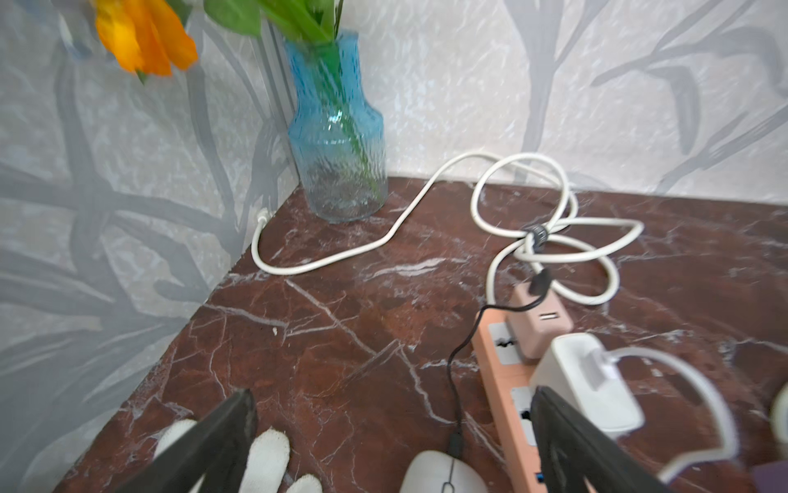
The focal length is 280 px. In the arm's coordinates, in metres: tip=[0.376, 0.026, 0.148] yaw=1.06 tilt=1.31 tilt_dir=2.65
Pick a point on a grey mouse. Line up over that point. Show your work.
Grey mouse: at (444, 471)
Where the gripper would land: (401, 482)
Offset right in the picture ≈ 0.027 m
Offset up in the picture ≈ 0.005 m
Picture right, in the arm's axes = (cos(yaw), sin(yaw)) = (cos(1.06), sin(1.06)) = (0.489, 0.872)
Picture up, in the arm's axes = (-sin(yaw), cos(yaw)) = (-0.872, 0.489)
Move = offset right × picture right + offset up × picture up = 0.027 × (0.489, 0.872) + 0.005 × (-0.872, 0.489) = (0.009, 0.026) m
Target = tip + move = (0.376, 0.026) + (0.009, 0.026) = (0.385, 0.052) m
Distance to move = √(0.009² + 0.026²) = 0.028 m
Lined up to begin with (within 0.02 m)? 0.028 ≥ 0.02, so no
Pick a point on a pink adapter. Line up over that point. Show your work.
Pink adapter: at (538, 325)
Where the gripper would land: (401, 482)
Offset right in the picture ≈ 0.092 m
Offset up in the picture ≈ 0.064 m
Picture right, in the arm's axes = (cos(yaw), sin(yaw)) = (cos(1.06), sin(1.06)) = (0.489, 0.872)
Picture up, in the arm's axes = (-sin(yaw), cos(yaw)) = (-0.872, 0.489)
Move = offset right × picture right + offset up × picture up = 0.092 × (0.489, 0.872) + 0.064 × (-0.872, 0.489) = (-0.011, 0.112) m
Target = tip + move = (0.376, 0.026) + (-0.011, 0.112) = (0.365, 0.138) m
Distance to move = √((-0.011)² + 0.112²) = 0.113 m
Lined up to begin with (within 0.02 m)? 0.113 ≥ 0.02, so no
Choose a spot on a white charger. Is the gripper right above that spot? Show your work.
White charger: at (583, 385)
Where the gripper would land: (401, 482)
Offset right in the picture ≈ 0.096 m
Offset up in the picture ≈ 0.024 m
Picture right, in the arm's axes = (cos(yaw), sin(yaw)) = (cos(1.06), sin(1.06)) = (0.489, 0.872)
Picture up, in the arm's axes = (-sin(yaw), cos(yaw)) = (-0.872, 0.489)
Move = offset right × picture right + offset up × picture up = 0.096 × (0.489, 0.872) + 0.024 × (-0.872, 0.489) = (0.026, 0.095) m
Target = tip + move = (0.376, 0.026) + (0.026, 0.095) = (0.402, 0.121) m
Distance to move = √(0.026² + 0.095²) = 0.098 m
Lined up (within 0.02 m)? 0.098 ≥ 0.02, so no
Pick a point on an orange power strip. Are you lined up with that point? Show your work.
Orange power strip: at (497, 385)
Where the gripper would land: (401, 482)
Offset right in the picture ≈ 0.070 m
Offset up in the picture ≈ 0.049 m
Picture right, in the arm's axes = (cos(yaw), sin(yaw)) = (cos(1.06), sin(1.06)) = (0.489, 0.872)
Picture up, in the arm's axes = (-sin(yaw), cos(yaw)) = (-0.872, 0.489)
Move = offset right × picture right + offset up × picture up = 0.070 × (0.489, 0.872) + 0.049 × (-0.872, 0.489) = (-0.008, 0.085) m
Target = tip + move = (0.376, 0.026) + (-0.008, 0.085) = (0.368, 0.111) m
Distance to move = √((-0.008)² + 0.085²) = 0.085 m
Lined up (within 0.02 m)? 0.085 ≥ 0.02, so no
